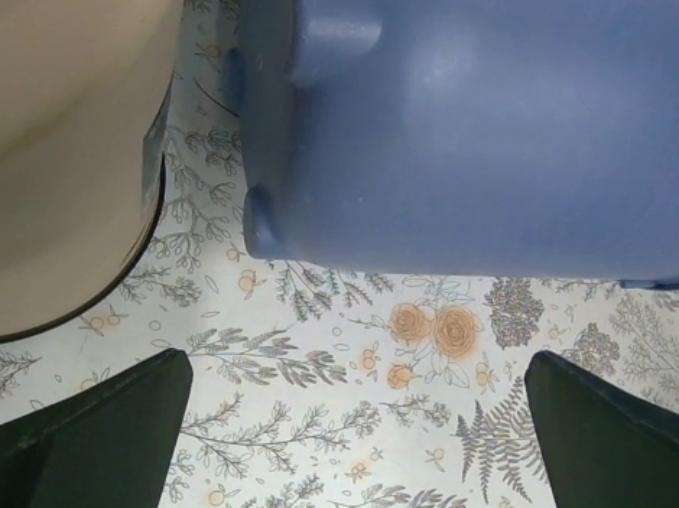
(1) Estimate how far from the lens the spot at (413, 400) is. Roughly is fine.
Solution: 0.40 m
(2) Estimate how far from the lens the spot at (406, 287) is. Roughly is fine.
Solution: 0.41 m
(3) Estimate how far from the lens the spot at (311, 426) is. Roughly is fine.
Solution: 0.37 m
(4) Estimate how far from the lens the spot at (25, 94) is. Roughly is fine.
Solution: 0.10 m
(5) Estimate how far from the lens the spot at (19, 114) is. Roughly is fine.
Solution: 0.10 m
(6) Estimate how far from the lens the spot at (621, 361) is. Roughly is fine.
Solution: 0.48 m
